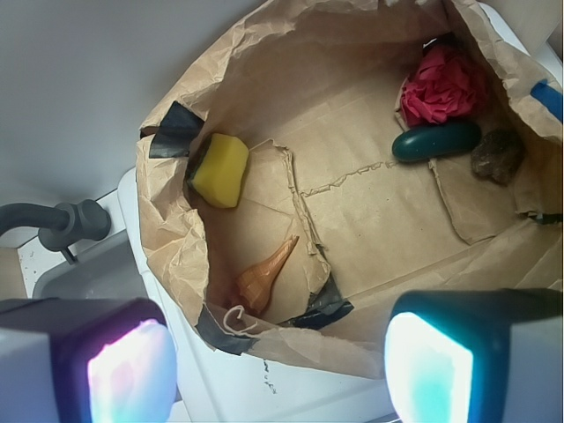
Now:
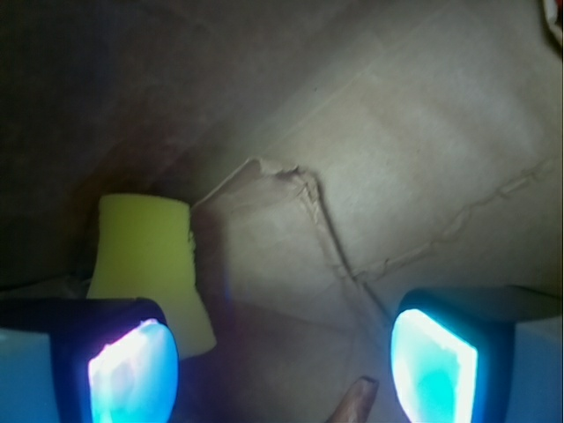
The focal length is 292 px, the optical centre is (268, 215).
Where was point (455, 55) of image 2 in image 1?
[355, 119]
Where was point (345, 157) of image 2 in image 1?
[305, 148]
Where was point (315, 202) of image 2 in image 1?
[289, 162]
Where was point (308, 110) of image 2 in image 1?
[295, 127]
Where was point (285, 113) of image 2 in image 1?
[286, 126]
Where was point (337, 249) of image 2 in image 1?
[294, 182]
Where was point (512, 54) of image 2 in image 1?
[377, 122]
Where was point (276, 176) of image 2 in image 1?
[277, 148]
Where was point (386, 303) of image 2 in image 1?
[308, 206]
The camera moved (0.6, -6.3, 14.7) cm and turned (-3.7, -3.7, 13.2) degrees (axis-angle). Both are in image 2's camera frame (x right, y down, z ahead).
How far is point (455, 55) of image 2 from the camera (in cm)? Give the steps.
Match in image 1: (355, 119)
Lens distortion: too large to triangulate
Estimated depth ≈ 9.1 cm
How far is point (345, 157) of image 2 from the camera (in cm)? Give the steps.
Match in image 1: (305, 148)
Lens distortion: small
With the camera's turn undone = (305, 148) rotated by (3.7, 3.7, -13.2) degrees = (306, 118)
Shift in x = 306 - 345 = -39 px
Pixels from centre = 306 - 268 = 38 px
Depth = (focal length · move right - pixels from centre · move ahead) / shift = (292 · 0.6 - 38 · 14.7) / (-39) = (175.2 - 558.6) / (-39) = -383.4 / (-39) = 9.8 cm
